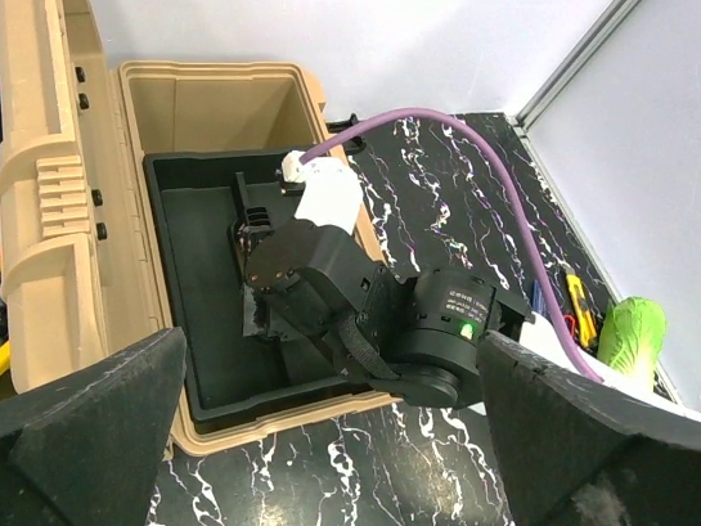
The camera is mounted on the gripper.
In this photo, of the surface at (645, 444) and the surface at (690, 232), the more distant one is the surface at (690, 232).
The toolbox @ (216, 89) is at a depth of 24.8 inches.
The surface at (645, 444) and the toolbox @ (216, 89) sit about 25.4 inches from each other.
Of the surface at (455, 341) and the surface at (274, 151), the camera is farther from the surface at (274, 151).
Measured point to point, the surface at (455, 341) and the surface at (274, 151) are 14.2 inches apart.
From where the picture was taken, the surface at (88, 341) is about 7.4 inches away.
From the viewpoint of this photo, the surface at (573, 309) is 33.0 inches away.
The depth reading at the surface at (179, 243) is 20.9 inches.
